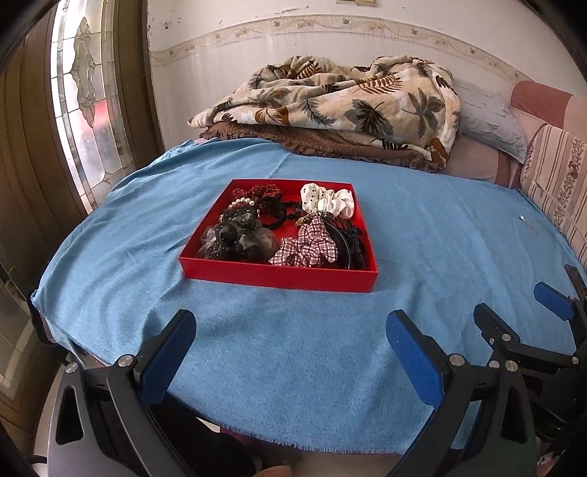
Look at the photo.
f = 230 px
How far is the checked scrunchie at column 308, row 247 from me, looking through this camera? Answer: 26.7 centimetres.
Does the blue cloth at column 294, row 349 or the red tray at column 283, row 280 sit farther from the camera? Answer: The red tray.
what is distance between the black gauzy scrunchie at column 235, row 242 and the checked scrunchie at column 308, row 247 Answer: 8.7 centimetres.
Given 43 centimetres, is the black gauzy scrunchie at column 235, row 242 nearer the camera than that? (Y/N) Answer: Y.
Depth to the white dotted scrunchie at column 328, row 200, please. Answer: 36.4 centimetres.
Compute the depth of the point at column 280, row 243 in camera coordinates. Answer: 28.9 centimetres.
